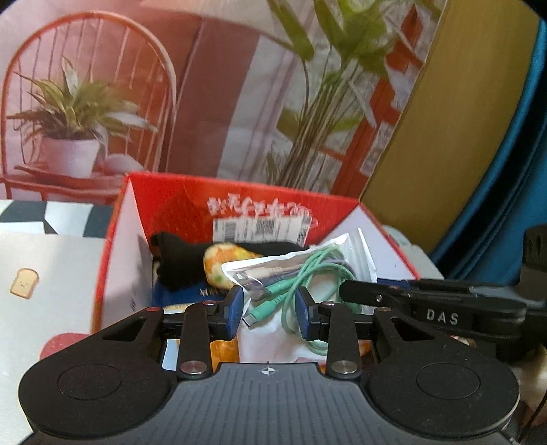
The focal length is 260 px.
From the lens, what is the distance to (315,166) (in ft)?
2.053

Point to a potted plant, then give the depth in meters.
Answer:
(75,113), 0.349 meters

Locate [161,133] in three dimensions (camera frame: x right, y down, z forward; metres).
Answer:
(-0.223, -0.198, 0.473)

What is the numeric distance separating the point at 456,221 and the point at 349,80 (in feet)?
1.641

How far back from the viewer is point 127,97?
0.386m

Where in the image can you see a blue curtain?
(506,170)

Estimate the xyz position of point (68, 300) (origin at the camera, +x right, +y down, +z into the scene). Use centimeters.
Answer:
(-23.7, 8.8, 22.2)

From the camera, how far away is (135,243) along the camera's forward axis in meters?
0.238

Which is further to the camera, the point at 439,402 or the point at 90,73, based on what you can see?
the point at 90,73

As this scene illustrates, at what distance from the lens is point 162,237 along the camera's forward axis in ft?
0.794

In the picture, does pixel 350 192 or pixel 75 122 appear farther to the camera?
pixel 350 192

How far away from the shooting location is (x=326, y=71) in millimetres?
467

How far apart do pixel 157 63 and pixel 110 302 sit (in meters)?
0.456

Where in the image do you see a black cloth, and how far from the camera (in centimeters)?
(177, 260), 24.9 centimeters

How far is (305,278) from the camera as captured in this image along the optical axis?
0.172m

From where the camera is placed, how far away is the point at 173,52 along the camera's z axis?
0.377 meters

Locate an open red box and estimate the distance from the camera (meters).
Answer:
[259, 202], 0.317 meters

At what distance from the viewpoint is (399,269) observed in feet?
0.912

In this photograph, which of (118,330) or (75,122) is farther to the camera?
(75,122)

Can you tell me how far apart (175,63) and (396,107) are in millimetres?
540

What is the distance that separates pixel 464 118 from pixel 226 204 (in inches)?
26.92
